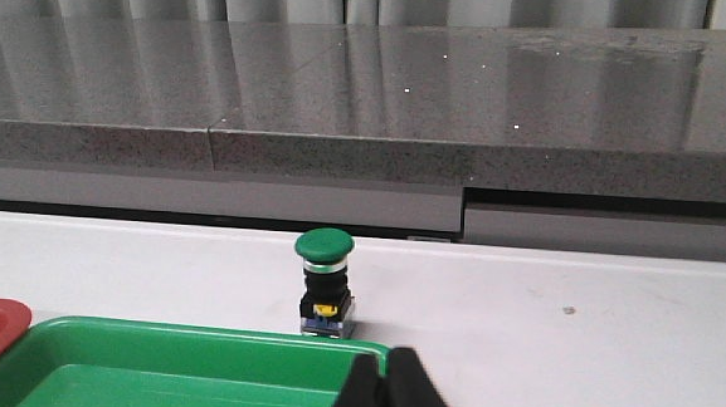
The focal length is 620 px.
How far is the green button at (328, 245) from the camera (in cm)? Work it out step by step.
Physical size: about 3.6 cm
Edges: (296, 245), (352, 245)
Size in pixels = 352 - 296 = 56 px
Distance = focal length * physical size / size in pixels = 620 * 3.6 / 56 = 39.9 cm
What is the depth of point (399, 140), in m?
0.517
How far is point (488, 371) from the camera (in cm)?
40.1
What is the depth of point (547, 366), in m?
0.404
